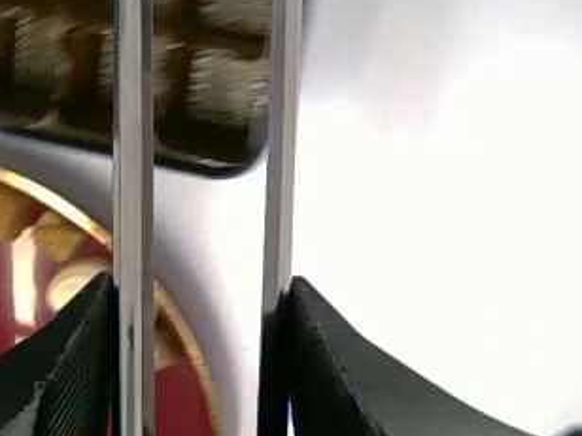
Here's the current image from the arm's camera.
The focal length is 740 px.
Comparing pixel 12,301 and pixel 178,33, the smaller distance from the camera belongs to pixel 178,33.
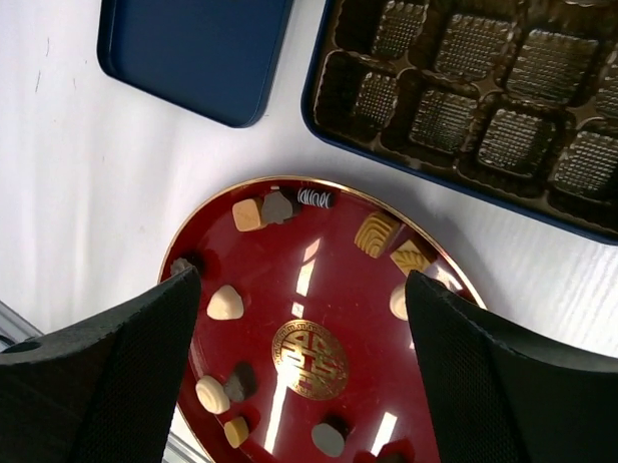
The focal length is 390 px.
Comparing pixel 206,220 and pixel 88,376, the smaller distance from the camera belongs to pixel 88,376.
